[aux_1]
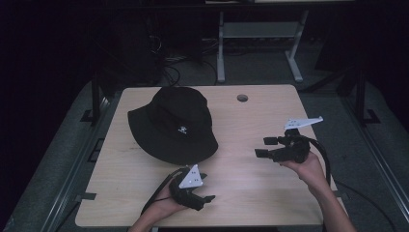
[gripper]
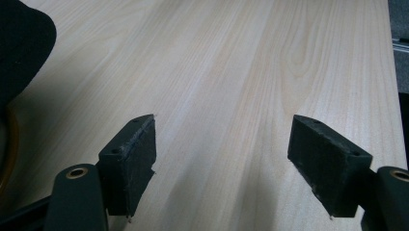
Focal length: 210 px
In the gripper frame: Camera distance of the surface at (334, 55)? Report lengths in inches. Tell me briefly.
About 6.8 inches from the camera.
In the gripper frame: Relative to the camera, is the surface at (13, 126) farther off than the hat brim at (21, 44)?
Yes.
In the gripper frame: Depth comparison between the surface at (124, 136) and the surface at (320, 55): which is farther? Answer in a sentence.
I think the surface at (320, 55).
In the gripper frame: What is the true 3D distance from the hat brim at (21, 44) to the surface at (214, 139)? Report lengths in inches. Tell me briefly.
Roughly 4.4 inches.
